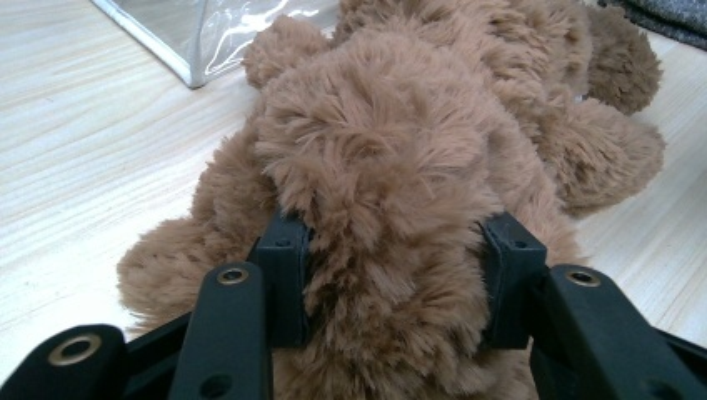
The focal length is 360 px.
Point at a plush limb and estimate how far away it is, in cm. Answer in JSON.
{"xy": [290, 40], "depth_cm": 19.2}
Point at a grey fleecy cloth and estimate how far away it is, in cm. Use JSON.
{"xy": [674, 17], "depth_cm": 33.8}
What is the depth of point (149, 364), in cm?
6.4
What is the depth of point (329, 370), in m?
0.081
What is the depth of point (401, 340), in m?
0.079
